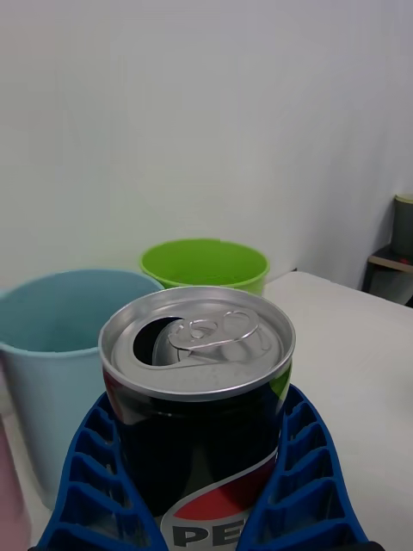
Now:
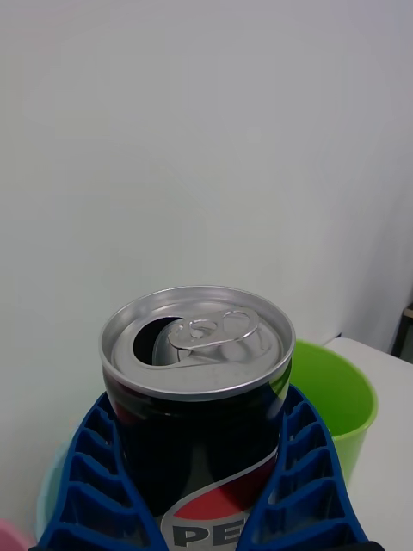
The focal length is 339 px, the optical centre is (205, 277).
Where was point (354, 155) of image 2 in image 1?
[292, 90]
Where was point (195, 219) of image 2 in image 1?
[128, 135]
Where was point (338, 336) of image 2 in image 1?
[294, 270]
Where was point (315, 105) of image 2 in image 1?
[243, 36]
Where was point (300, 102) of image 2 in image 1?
[226, 31]
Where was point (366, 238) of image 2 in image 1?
[315, 176]
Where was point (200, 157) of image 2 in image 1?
[127, 77]
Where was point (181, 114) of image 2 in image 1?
[103, 33]
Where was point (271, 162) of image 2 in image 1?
[201, 88]
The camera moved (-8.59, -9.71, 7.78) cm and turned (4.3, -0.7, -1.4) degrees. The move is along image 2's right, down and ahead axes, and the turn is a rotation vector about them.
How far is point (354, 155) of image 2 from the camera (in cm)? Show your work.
Match in image 1: (292, 90)
Lens distortion: small
Without the rotation = (292, 90) rotated by (-4.3, 0.7, 1.4) degrees = (297, 124)
Shift in x = 297 - 354 = -57 px
Pixels from centre = 297 - 205 = 92 px
Depth = (focal length · move right - pixels from centre · move ahead) / shift = (339 · (-8.59) - 92 · 7.78) / (-57) = (-2912.01 - 715.76) / (-57) = -3627.77 / (-57) = 63.6 cm
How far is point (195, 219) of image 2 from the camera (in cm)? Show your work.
Match in image 1: (128, 135)
Lens distortion: small
Without the rotation = (128, 135) rotated by (-4.3, 0.7, 1.4) degrees = (138, 163)
Shift in x = 138 - 195 = -57 px
Pixels from centre = 138 - 205 = -67 px
Depth = (focal length · move right - pixels from centre · move ahead) / shift = (339 · (-8.59) - (-67) · 7.78) / (-57) = (-2912.01 - (-521.26)) / (-57) = -2390.75 / (-57) = 41.9 cm
